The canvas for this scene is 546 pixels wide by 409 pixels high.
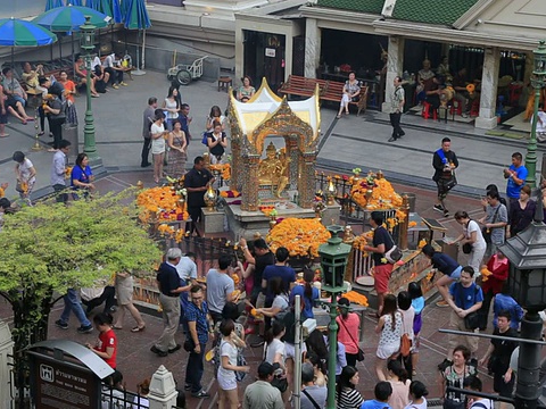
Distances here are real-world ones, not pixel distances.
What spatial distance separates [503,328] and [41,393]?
239 inches

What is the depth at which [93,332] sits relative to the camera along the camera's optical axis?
17.1 meters

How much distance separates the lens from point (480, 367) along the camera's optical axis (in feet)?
53.1

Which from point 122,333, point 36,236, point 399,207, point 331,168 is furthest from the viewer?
point 331,168

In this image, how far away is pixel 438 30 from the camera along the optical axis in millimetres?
29464

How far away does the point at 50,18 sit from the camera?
31194 mm

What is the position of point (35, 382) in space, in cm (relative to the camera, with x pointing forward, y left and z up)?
(1333, 288, -217)

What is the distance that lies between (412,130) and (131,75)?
1050 cm

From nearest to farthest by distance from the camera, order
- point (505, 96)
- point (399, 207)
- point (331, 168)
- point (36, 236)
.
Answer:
1. point (36, 236)
2. point (399, 207)
3. point (331, 168)
4. point (505, 96)

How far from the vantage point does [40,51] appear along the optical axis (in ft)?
112

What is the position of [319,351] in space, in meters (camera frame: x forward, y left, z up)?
(14.03, -0.59, -1.89)

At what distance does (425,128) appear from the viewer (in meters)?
30.0

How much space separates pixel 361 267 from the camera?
728 inches

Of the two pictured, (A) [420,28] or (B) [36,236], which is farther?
(A) [420,28]

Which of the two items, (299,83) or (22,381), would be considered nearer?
(22,381)

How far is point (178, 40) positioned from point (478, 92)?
10816 millimetres

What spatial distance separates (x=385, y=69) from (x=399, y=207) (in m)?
12.0

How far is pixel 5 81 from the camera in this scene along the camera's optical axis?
29436mm

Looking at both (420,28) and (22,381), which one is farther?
(420,28)

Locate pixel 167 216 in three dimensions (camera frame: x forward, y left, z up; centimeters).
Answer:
(1994, 192, -22)

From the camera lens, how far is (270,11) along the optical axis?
34689mm

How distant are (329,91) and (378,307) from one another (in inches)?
587

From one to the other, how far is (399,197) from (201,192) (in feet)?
12.5
